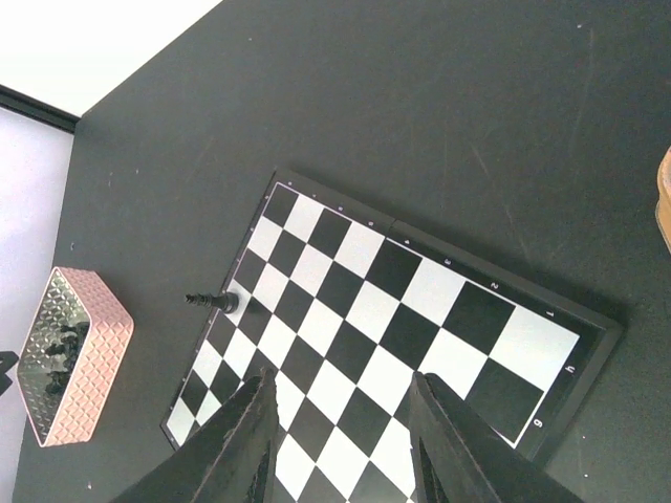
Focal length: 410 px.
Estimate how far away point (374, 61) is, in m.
0.340
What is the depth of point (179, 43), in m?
0.579
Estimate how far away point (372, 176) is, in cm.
31.6
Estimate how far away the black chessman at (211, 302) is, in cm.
36.2
